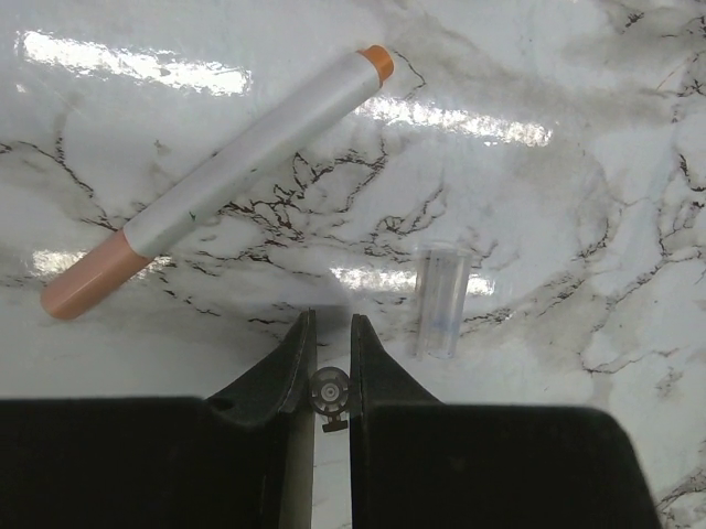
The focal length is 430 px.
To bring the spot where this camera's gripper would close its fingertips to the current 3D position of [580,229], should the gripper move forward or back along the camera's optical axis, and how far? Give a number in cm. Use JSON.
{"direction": "forward", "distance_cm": 2.3}

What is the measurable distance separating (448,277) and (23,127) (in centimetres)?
13.9

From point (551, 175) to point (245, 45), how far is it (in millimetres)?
116

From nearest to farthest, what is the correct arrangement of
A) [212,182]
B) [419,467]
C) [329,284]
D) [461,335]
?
1. [419,467]
2. [212,182]
3. [329,284]
4. [461,335]

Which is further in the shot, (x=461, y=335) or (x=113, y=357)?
(x=461, y=335)

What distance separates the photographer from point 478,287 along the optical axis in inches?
6.59

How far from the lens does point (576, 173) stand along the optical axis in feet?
0.540

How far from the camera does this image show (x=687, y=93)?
0.167m

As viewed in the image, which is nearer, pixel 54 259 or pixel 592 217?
pixel 54 259

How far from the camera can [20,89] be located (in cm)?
11.3

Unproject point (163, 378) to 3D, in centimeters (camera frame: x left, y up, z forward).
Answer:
(6.5, -3.7, 14.5)

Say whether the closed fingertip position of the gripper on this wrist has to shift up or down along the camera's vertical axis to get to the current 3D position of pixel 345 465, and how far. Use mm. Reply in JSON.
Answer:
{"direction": "down", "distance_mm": 61}

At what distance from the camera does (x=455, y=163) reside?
15.1 centimetres

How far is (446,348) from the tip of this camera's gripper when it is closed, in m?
0.049

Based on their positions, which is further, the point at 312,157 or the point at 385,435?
the point at 312,157

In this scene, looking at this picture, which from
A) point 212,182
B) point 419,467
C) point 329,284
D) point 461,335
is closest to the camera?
point 419,467

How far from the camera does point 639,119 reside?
0.542ft

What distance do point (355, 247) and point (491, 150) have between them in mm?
59

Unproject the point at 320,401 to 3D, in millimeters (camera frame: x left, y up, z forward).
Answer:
(9, -33, 107)

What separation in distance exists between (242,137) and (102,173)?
41mm

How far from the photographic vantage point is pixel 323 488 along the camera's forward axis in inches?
6.92

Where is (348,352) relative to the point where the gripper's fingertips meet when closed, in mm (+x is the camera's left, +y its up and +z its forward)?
(-3, -12, 11)

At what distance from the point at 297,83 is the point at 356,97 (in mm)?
18

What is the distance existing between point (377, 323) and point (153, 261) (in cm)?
7.9

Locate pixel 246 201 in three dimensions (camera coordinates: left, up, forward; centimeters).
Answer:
(3.4, 2.2, 13.6)

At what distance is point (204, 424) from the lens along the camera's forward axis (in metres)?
0.042

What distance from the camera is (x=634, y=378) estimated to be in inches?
8.09
